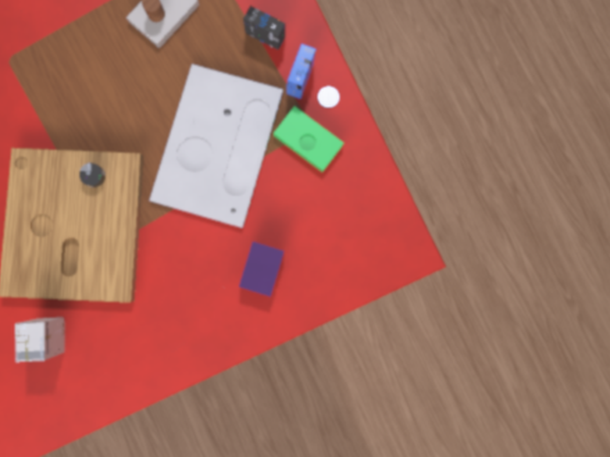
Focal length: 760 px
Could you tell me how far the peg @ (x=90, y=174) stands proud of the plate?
0.018 m
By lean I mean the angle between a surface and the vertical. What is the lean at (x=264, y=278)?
90°
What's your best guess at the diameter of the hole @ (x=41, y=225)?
0.025 m
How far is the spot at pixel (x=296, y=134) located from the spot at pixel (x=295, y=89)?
0.050 m
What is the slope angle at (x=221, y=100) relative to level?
1°
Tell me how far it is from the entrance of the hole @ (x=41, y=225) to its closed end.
0.005 m
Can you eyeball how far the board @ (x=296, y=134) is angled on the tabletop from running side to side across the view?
37°
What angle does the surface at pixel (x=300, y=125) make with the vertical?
89°
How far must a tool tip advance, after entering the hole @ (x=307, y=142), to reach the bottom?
0.004 m
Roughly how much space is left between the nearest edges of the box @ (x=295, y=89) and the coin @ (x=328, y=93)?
0.017 m
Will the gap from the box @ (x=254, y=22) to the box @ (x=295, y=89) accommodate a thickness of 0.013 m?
yes
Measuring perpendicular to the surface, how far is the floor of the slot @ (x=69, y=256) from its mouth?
0.013 m
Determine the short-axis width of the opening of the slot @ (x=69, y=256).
0.019 m
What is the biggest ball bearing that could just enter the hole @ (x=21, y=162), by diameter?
0.015 m
